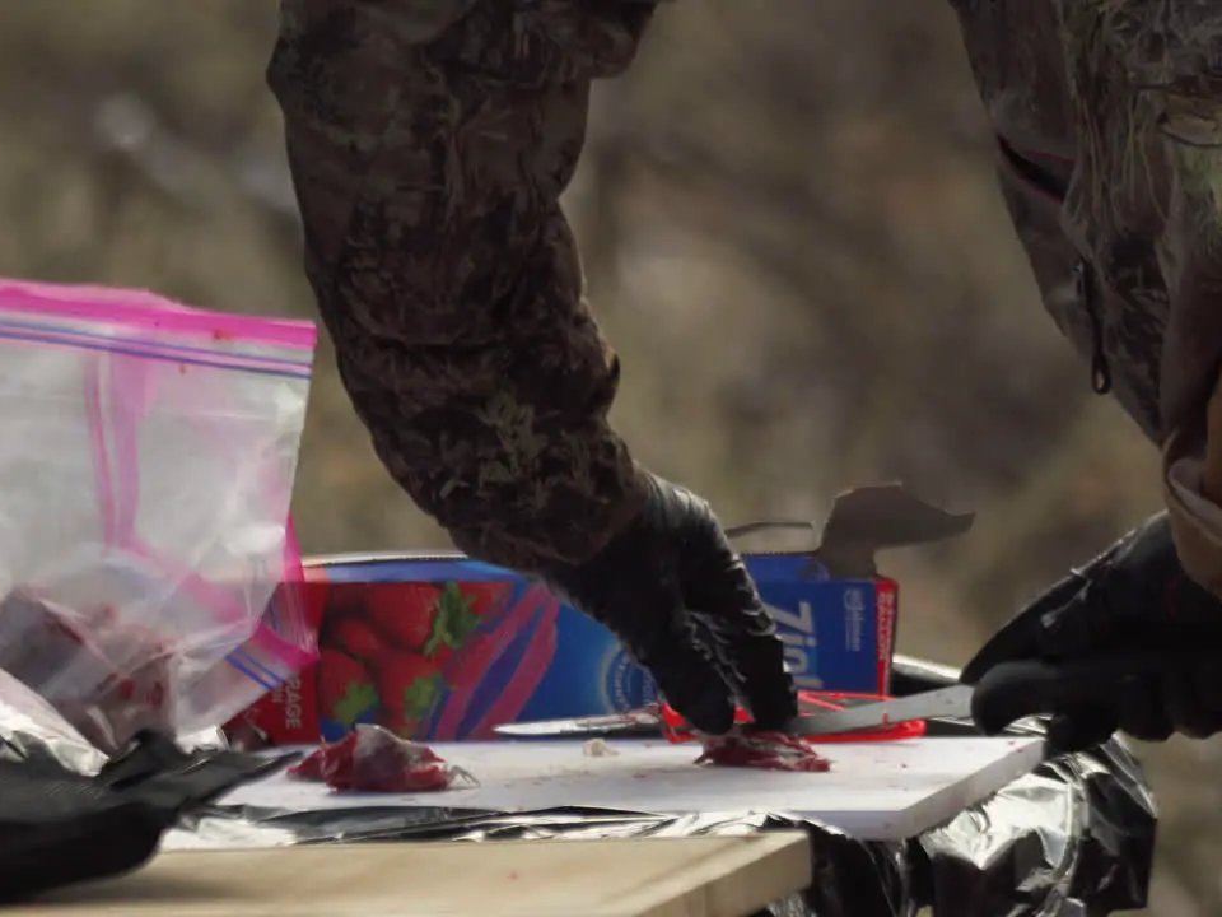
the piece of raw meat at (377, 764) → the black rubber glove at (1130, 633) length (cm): 32.3
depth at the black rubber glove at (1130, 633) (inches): 44.6
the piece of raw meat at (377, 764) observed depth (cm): 125.1
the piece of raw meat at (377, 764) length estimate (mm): 74
